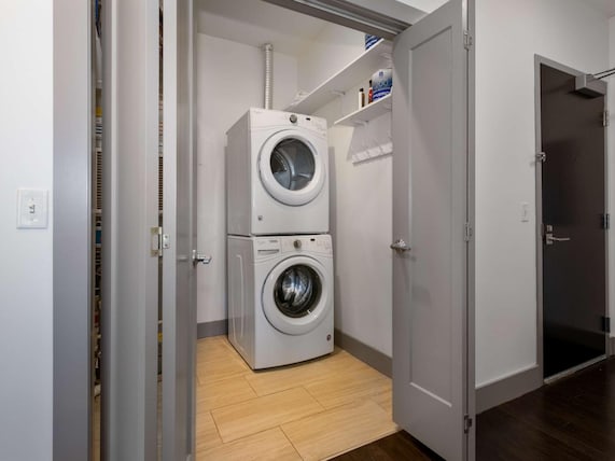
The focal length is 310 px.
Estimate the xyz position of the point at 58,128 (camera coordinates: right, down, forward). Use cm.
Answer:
(-65, -27, 82)

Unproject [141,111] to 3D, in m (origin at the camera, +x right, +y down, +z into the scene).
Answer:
(-0.44, -0.31, 0.83)

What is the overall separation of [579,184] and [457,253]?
67.8 inches

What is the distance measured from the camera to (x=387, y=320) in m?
2.09

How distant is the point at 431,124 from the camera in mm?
1357

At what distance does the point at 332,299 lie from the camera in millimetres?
2349

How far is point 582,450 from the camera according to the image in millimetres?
1400

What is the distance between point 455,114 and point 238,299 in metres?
1.93

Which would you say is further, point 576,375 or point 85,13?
point 576,375

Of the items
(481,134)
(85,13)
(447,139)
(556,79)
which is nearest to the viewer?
(85,13)

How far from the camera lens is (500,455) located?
4.53 feet

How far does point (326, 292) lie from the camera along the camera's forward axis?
2314 millimetres

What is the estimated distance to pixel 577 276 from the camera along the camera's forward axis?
7.21ft

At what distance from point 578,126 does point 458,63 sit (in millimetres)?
1679

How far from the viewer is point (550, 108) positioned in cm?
204

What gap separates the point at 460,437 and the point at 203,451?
3.59 feet

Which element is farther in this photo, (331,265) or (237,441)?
(331,265)

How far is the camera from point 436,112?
1.33 meters

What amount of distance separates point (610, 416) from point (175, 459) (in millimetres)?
2145

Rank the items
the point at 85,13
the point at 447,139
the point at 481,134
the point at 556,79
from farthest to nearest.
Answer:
1. the point at 556,79
2. the point at 481,134
3. the point at 447,139
4. the point at 85,13

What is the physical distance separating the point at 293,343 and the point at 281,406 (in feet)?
1.66

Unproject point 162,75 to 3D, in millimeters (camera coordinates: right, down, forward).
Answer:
(-400, -425, 860)

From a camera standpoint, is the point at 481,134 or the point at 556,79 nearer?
the point at 481,134
